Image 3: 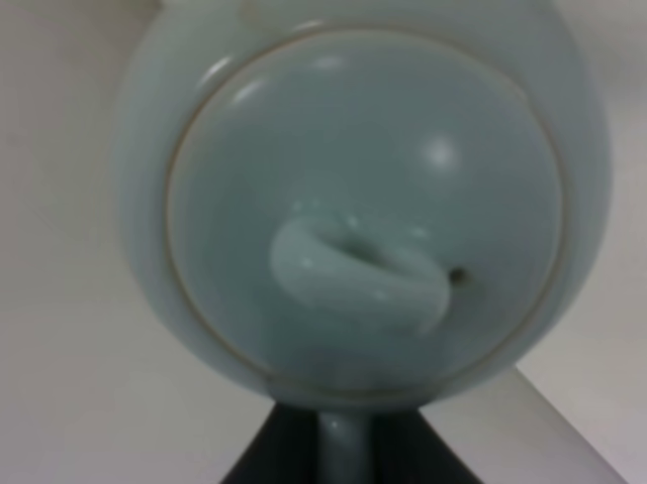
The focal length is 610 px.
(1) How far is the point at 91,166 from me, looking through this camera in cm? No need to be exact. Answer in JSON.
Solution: {"result_cm": 26}
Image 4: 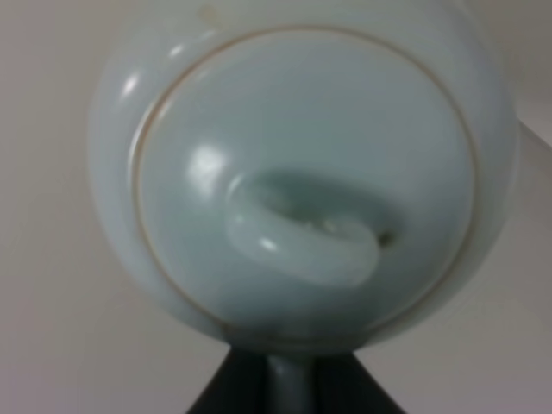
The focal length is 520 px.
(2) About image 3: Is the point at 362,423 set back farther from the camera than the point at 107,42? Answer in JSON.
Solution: {"result": false}
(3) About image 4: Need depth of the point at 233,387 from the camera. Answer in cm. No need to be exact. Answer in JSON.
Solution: {"result_cm": 9}
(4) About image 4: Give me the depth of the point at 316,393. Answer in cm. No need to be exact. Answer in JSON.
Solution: {"result_cm": 9}
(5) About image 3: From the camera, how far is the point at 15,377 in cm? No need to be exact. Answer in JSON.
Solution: {"result_cm": 30}
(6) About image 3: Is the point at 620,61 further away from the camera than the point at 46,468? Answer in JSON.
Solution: {"result": false}
